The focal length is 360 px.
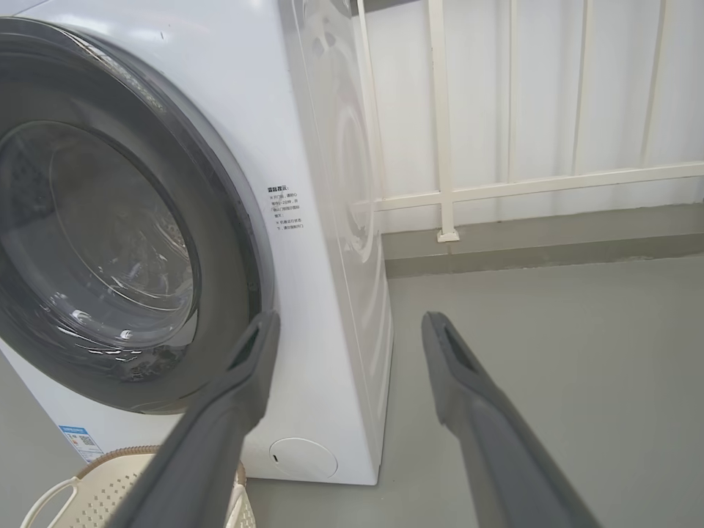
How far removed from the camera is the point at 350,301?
0.448 m

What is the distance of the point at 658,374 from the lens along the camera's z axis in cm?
65.0

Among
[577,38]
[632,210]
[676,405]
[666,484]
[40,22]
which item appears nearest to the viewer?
[40,22]

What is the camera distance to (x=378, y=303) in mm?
648

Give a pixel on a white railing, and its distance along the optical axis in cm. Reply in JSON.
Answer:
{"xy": [442, 147], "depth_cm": 103.6}

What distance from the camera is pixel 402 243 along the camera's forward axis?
3.914ft

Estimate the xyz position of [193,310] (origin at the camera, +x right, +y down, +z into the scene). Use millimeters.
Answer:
(-186, 54, 412)

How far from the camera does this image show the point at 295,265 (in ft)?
1.262

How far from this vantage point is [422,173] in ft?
3.627

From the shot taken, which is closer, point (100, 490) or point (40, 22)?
point (40, 22)

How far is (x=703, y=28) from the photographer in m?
0.898

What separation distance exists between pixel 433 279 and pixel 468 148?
403mm

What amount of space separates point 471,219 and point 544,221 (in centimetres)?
22.4

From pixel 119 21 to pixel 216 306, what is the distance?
280 millimetres

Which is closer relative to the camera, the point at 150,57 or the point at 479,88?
the point at 150,57

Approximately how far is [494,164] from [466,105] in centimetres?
19.6

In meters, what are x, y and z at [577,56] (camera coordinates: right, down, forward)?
(0.595, -0.549, 0.953)

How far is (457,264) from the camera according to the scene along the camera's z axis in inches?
42.85
